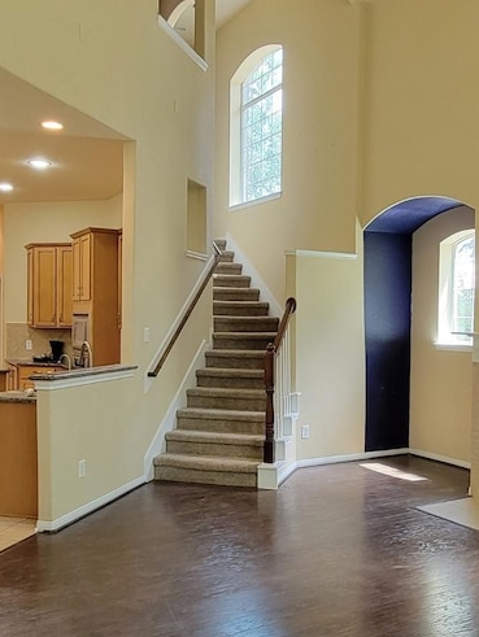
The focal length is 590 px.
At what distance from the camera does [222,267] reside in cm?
904

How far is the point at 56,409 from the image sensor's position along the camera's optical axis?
4381 mm

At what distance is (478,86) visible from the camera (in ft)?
16.6

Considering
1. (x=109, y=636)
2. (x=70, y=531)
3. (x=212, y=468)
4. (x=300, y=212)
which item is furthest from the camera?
(x=300, y=212)

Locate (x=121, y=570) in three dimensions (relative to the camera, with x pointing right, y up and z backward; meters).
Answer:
(-0.72, -1.55, -3.67)

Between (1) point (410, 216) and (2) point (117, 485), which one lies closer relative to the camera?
(2) point (117, 485)

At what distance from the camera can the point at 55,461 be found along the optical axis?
441 cm

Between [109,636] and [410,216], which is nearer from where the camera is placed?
[109,636]

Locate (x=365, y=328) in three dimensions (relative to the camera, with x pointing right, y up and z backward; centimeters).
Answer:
(145, -12, -659)

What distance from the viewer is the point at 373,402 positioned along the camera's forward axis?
6694 mm

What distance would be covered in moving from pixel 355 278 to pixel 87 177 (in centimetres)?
323

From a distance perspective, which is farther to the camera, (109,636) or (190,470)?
(190,470)

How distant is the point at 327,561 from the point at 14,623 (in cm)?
183

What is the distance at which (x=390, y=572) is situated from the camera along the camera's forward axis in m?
3.55

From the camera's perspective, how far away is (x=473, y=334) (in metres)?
5.08

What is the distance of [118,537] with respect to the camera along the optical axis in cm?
422

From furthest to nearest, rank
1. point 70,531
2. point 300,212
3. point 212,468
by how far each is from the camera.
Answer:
1. point 300,212
2. point 212,468
3. point 70,531

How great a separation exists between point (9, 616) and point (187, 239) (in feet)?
14.9

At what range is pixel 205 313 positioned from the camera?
274 inches

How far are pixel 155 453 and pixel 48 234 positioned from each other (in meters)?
4.07

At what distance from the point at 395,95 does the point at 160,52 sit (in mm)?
2403

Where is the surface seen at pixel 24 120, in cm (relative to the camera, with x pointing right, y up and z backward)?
(-165, 154, -470)

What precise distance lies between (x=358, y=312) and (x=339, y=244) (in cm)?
83
